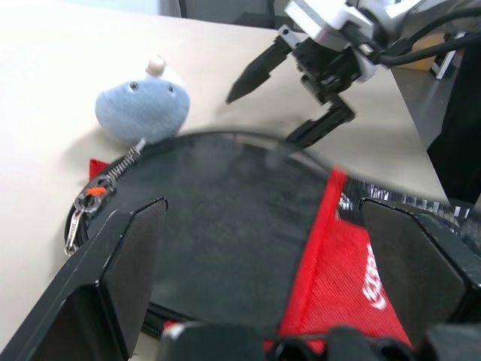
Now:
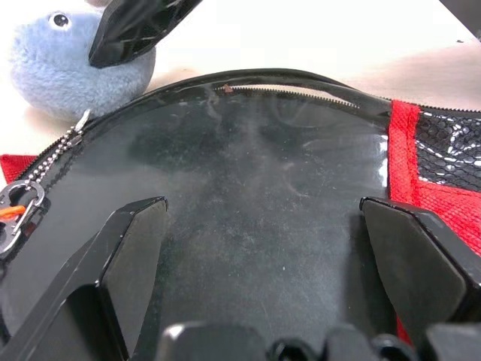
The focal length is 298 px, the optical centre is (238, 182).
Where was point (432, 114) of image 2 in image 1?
[363, 186]
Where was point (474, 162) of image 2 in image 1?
hidden
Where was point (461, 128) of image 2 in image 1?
[377, 197]
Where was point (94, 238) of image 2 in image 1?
on the gripper
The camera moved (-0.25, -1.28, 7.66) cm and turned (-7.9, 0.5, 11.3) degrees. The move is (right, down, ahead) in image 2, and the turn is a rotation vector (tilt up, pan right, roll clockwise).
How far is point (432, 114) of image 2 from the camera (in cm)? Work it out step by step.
Same point in image 1: (363, 186)
Lens distortion: small
With the camera's turn undone = (363, 186) rotated by (7.9, -0.5, -11.3) degrees = (356, 120)
Disparity in x = 356 - 432 = -76 px
Pixels from centre = 356 - 238 = 118 px
Depth = (focal length * move right - pixels from centre * move ahead) / disparity = (298 * (-0.25) - 118 * 7.66) / (-76) = (-74.5 - 903.88) / (-76) = -978.38 / (-76) = 12.9 cm
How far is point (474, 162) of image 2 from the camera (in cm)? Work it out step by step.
Same point in image 1: hidden, so can't triangulate
Depth by eye ~ 11.3 cm
